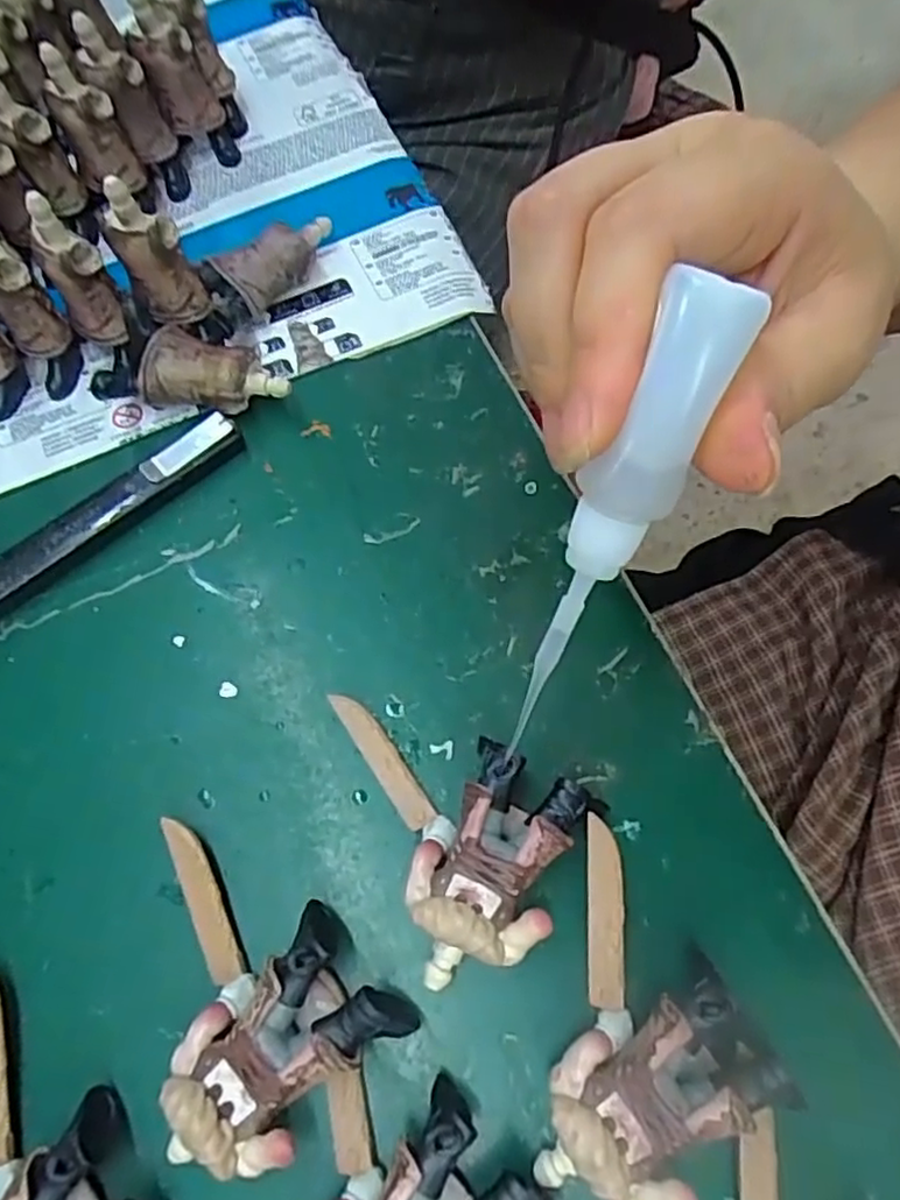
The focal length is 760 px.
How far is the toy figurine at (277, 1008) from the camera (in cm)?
18.9
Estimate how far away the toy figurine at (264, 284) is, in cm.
28.4
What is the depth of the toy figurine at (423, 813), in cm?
20.4
